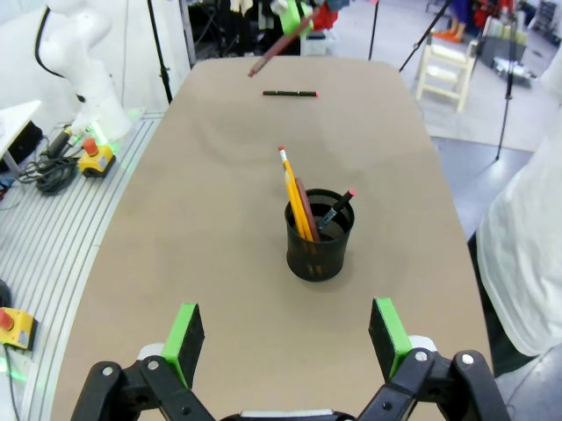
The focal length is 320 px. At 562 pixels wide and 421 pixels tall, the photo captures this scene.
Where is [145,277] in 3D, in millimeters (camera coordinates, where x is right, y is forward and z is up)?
(-202, 441, -86)

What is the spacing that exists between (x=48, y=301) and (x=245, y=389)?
1.663 feet

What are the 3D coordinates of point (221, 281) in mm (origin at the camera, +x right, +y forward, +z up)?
(-83, 436, -87)

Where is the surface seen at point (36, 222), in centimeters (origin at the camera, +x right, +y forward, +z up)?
(-66.2, 68.4, -0.7)

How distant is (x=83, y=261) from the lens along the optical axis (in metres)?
0.61

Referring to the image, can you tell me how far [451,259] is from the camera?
1.451 feet

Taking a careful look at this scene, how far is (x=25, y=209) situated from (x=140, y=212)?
1.768ft

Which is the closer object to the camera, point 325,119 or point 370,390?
point 370,390

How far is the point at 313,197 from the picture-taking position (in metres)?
0.41

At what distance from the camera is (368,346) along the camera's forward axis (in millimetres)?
372

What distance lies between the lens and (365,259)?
1.481 ft

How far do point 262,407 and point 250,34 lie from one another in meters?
3.14

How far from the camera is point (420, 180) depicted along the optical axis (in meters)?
0.55

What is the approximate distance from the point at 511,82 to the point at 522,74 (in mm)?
1810

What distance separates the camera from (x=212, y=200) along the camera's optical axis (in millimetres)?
530

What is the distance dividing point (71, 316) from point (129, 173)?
1.331 feet

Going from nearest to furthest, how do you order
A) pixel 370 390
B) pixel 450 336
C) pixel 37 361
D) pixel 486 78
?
pixel 370 390
pixel 450 336
pixel 37 361
pixel 486 78

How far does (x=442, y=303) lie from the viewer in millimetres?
400

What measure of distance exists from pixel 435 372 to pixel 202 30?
3725 mm

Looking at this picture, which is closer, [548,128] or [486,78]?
[548,128]

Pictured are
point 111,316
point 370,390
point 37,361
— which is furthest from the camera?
point 37,361

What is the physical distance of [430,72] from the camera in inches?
99.93
